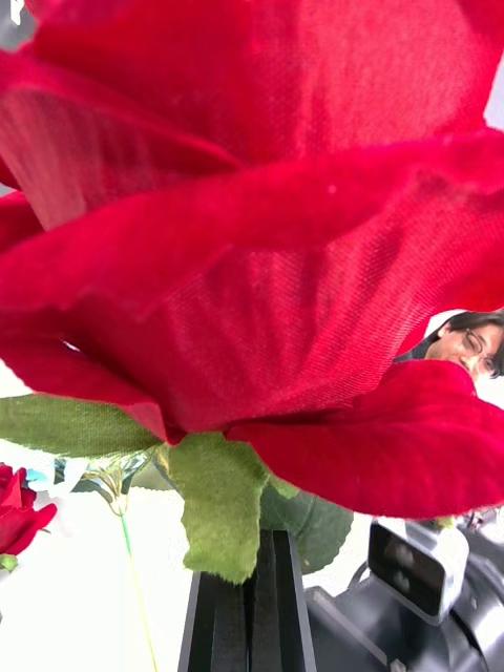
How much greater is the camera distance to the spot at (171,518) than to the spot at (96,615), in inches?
approx. 5.1 inches

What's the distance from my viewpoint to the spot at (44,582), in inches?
approx. 12.7 inches

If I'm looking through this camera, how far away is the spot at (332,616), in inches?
approx. 8.7 inches

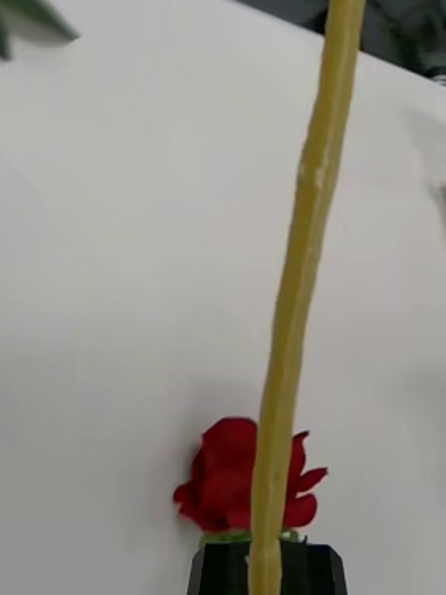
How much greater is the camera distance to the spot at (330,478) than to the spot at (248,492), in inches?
approx. 5.4 inches

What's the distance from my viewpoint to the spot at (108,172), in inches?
approx. 17.1 inches

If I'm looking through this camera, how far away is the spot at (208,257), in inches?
approx. 18.9 inches

